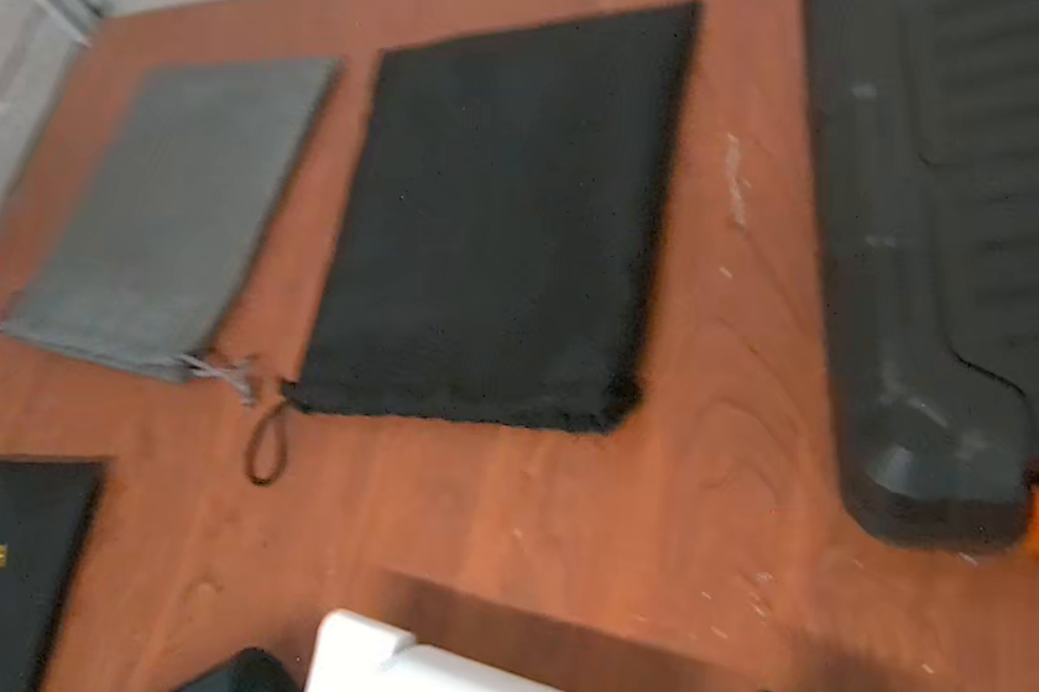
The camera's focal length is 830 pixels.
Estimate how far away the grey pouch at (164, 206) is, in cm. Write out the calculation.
Physical size ≈ 23.3 cm
Edge pixels: (99, 362), (225, 64)
Size in the image = √((225 − 99)² + (362 − 64)²) = 324 px
Depth = focal length × physical size / size in the image = 830 × 23.3 / 324 = 59.7 cm
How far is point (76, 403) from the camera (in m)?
0.551
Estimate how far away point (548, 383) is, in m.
0.396
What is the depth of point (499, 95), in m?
0.484
